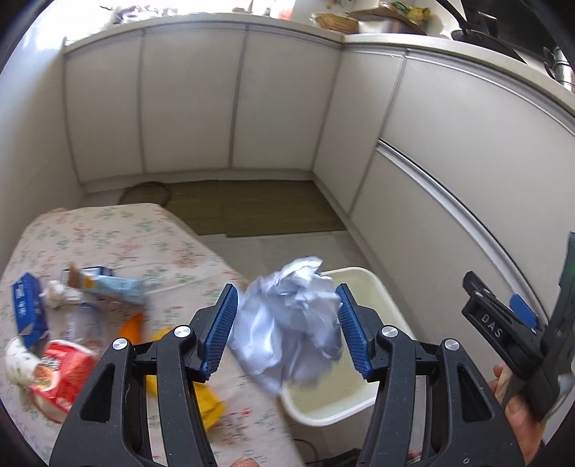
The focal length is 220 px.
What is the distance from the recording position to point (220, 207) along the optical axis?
85.5 cm

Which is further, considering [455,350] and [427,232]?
[427,232]

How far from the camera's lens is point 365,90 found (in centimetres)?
60.6

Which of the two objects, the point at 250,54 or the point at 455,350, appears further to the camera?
the point at 250,54

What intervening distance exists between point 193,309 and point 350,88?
85.3 centimetres

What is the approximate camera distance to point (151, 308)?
256 mm

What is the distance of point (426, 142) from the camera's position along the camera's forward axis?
43.5 centimetres

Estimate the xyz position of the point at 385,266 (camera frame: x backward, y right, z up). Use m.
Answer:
(-0.626, 0.296, -0.095)

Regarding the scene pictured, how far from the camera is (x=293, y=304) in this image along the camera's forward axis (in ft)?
0.337

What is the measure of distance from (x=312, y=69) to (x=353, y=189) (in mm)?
525

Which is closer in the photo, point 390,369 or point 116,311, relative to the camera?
point 390,369

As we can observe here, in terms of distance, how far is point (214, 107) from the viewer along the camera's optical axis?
727 mm

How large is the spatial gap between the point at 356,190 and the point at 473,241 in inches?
18.19

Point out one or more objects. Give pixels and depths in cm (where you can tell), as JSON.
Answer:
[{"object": "red noodle cup", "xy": [61, 373]}, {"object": "snack wrapper", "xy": [108, 287], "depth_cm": 20.0}, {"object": "cream plastic bin", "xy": [381, 287], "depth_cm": 35.2}, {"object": "blue box", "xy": [27, 309]}, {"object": "yellow wrapper", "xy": [208, 398], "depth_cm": 17.0}, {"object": "brown mat", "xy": [251, 204], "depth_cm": 90.1}]

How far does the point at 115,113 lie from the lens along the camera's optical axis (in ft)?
1.898

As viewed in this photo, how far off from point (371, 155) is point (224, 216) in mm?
570

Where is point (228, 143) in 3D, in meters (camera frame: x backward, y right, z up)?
(-0.855, -0.249, 0.384)

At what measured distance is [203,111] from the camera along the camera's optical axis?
28.55 inches
